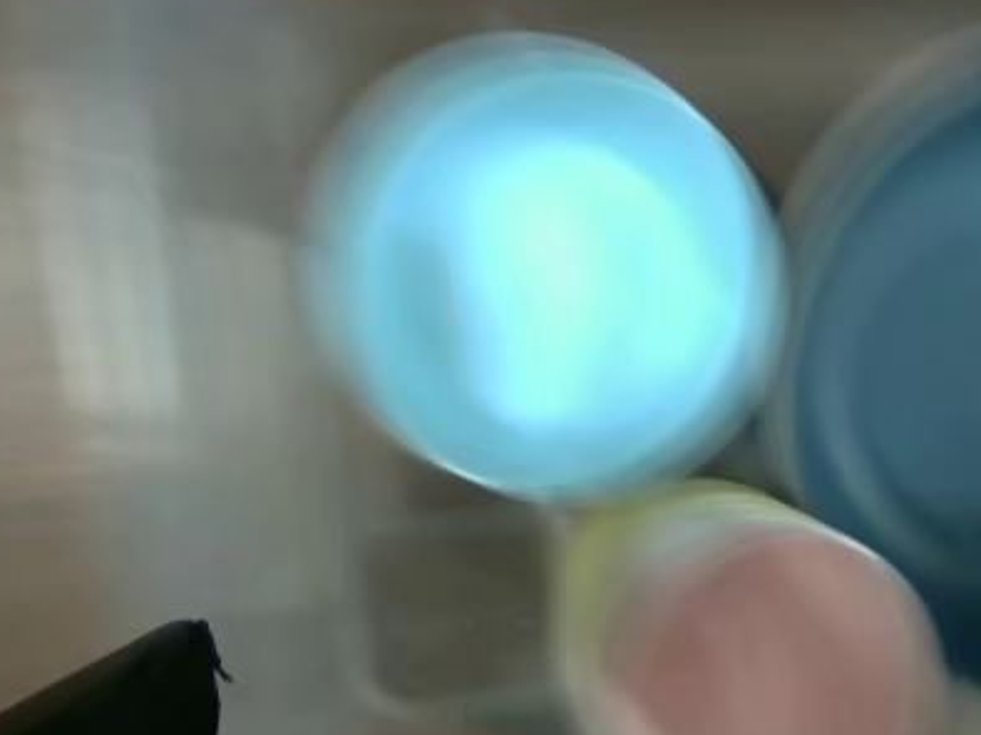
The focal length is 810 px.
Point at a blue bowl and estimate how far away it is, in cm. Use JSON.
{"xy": [542, 264], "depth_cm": 26.2}
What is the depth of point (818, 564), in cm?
17.2
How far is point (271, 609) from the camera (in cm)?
28.0
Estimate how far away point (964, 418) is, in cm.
28.6
